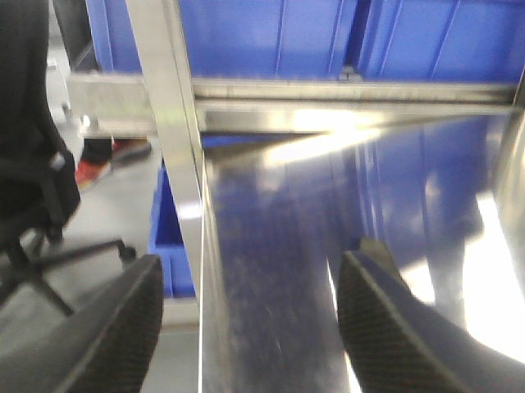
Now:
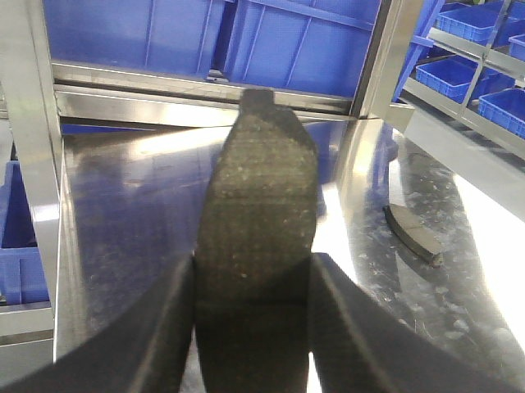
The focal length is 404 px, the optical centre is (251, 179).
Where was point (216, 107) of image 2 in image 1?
[349, 109]
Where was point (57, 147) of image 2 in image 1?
[198, 159]
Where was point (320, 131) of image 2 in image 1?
[473, 127]
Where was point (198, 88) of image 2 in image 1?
[330, 89]
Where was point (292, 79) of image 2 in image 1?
[438, 69]
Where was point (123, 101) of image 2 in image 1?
[256, 111]
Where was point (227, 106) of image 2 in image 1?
[361, 107]
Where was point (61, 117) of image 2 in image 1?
[201, 131]
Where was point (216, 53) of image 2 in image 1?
[348, 51]
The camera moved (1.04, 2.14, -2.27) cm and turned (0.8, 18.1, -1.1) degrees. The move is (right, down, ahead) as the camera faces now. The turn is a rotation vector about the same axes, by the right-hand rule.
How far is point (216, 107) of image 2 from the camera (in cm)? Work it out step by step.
Same point in image 1: (349, 109)
Lens distortion: small
Without the rotation = (349, 109) rotated by (-0.8, -18.1, 1.1) degrees = (221, 117)
Disparity in y = 117 - 107 = 10 px
Pixels from centre = 117 - 179 = -62 px
Depth = (focal length × move down - pixels from centre × move ahead) / disparity = (404 × 2.14 - (-62) × (-2.27)) / 10 = (864.56 - 140.74) / 10 = 723.82 / 10 = 72.4 cm
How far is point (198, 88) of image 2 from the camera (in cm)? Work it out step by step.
Same point in image 1: (330, 89)
Lens distortion: small
Without the rotation = (330, 89) rotated by (-0.8, -18.1, 1.1) degrees = (203, 96)
Disparity in y = 96 - 88 = 8 px, too small to triangulate
Depth by eye ≈ 71.5 cm
